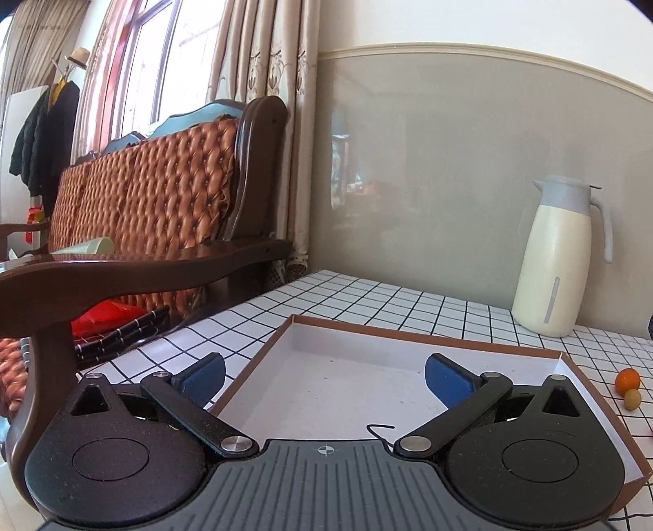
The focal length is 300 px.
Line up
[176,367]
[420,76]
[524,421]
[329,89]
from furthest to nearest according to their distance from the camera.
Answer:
[329,89], [420,76], [176,367], [524,421]

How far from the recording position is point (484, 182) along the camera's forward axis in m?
0.539

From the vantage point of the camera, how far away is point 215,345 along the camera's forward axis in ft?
1.123

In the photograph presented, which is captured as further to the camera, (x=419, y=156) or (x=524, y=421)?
(x=419, y=156)

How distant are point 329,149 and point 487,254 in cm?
42.9

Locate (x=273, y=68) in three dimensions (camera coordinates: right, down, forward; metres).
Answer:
(-0.132, -0.536, 0.620)

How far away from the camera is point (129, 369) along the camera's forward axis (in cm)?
26.6

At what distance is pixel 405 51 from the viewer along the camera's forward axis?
0.534 metres

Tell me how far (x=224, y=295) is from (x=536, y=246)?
57.9cm

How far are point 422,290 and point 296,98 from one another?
1.750 feet

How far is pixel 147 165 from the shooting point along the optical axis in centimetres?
73.4

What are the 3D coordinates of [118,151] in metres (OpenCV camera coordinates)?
(-0.760, -0.479, 0.847)

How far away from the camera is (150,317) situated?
0.560 metres

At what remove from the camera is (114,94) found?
1.266 m

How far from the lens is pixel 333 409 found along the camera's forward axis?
0.255 meters

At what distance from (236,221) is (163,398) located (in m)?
0.558

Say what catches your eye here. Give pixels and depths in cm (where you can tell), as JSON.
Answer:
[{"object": "orange", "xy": [627, 380]}, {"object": "small pale green-brown fruit", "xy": [631, 399]}, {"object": "shallow cardboard box", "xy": [408, 337], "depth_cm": 31.4}]

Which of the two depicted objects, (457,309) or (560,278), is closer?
(560,278)
